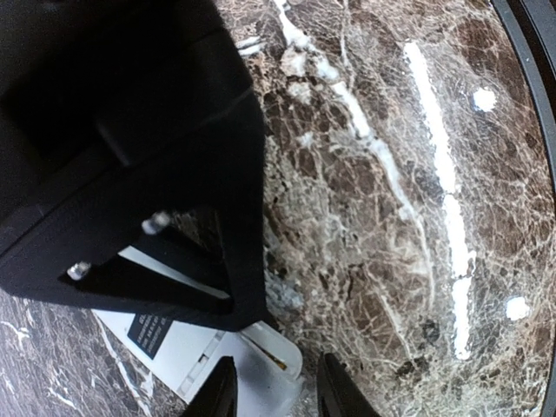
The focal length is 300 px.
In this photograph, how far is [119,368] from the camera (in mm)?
143

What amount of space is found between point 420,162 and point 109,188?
99 millimetres

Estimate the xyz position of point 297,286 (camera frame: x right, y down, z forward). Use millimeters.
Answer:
(10, 30, 112)

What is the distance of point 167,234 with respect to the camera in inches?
4.08

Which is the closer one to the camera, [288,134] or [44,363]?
[288,134]

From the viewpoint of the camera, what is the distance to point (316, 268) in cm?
11.0

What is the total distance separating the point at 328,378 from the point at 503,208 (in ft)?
0.287

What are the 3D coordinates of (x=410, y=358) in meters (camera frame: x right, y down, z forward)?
(0.055, 0.059, 0.099)

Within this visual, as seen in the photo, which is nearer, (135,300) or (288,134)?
(135,300)

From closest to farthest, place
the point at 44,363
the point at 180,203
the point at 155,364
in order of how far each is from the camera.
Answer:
the point at 180,203 < the point at 155,364 < the point at 44,363

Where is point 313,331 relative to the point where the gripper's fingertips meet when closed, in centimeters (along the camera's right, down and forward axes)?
(1.4, -0.6, 1.8)

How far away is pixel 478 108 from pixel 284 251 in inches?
3.76

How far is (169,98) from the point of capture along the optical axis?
1.43 inches

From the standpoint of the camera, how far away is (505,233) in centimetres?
8.8

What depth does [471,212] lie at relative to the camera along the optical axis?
0.093 meters

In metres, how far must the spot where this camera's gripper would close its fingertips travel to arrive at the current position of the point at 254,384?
0.015

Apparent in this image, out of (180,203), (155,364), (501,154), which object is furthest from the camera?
(155,364)

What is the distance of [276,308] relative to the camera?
0.377 feet

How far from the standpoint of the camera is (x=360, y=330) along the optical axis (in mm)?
105

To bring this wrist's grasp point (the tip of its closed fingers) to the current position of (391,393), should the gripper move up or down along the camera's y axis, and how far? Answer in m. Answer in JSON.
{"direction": "down", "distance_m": 0.022}

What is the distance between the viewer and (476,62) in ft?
0.296

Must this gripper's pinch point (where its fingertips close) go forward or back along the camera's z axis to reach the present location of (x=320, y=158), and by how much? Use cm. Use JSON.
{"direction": "forward", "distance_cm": 1.7}

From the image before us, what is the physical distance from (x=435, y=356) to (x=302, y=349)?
2.15 inches

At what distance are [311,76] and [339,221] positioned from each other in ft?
0.191

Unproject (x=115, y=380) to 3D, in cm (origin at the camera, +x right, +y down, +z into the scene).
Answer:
(-9.5, 10.4, 14.4)

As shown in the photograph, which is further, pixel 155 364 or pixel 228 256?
pixel 155 364

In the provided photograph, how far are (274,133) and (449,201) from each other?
0.237ft
